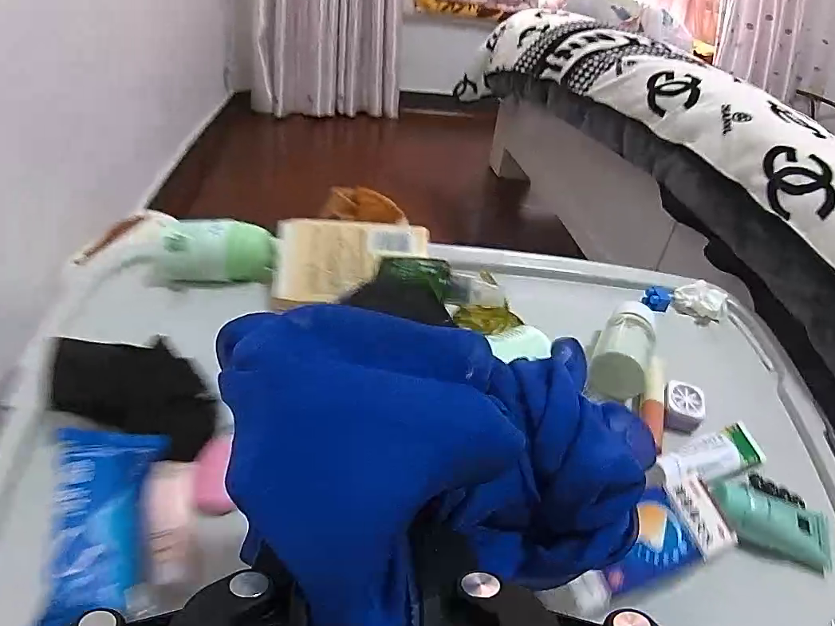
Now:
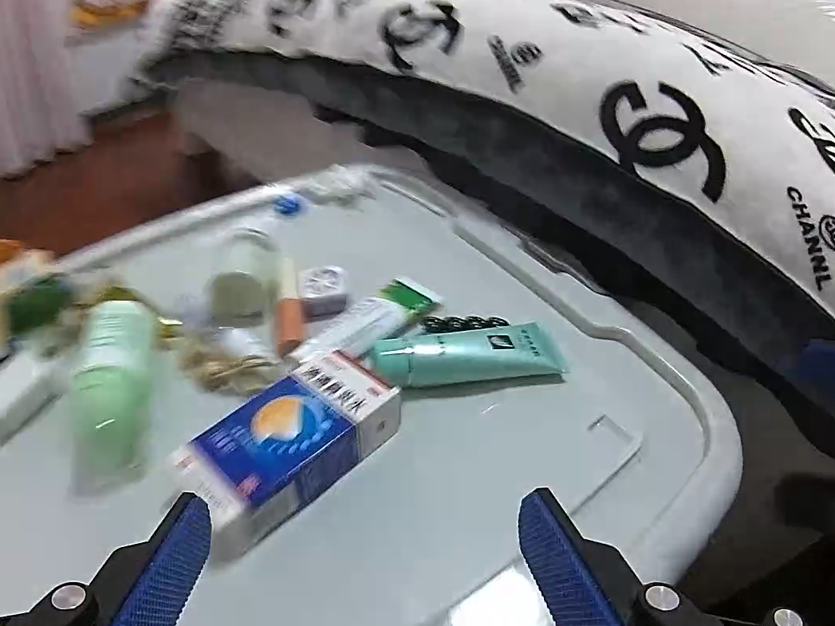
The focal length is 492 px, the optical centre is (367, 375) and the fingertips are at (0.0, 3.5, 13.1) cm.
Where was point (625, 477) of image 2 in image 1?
out of view
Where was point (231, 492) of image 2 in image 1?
[601, 580]
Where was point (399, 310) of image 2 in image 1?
[738, 456]
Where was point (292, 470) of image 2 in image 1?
[648, 578]
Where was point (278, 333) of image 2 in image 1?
[647, 433]
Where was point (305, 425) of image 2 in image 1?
[667, 539]
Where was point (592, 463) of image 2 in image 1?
out of view
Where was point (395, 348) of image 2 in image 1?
[738, 496]
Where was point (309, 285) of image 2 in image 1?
[676, 398]
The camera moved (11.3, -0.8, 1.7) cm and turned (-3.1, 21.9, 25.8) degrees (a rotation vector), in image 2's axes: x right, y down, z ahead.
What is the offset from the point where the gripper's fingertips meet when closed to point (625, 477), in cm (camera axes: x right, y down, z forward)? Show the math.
In image 1: out of view, so can't triangulate
Depth by eye ≈ 24.4 cm
Right of the camera ≈ 14.5 cm
Down from the camera ≈ 5.7 cm
From the fingertips = (right, down, depth) − fingertips = (14.5, 5.7, 24.4) − (0.0, 3.5, 13.1) = (14.5, 2.2, 11.3) cm
Between the fingers? no
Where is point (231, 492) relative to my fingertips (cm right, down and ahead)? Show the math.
In image 1: (601, 580)
Lens distortion: too large to triangulate
Depth by eye ≈ 20.5 cm
Right of the camera ≈ -5.9 cm
Down from the camera ≈ 5.1 cm
From the fingertips = (right, down, depth) − fingertips = (-5.9, 5.1, 20.5) − (0.0, 3.5, 13.1) = (-5.9, 1.6, 7.4) cm
Between the fingers? no
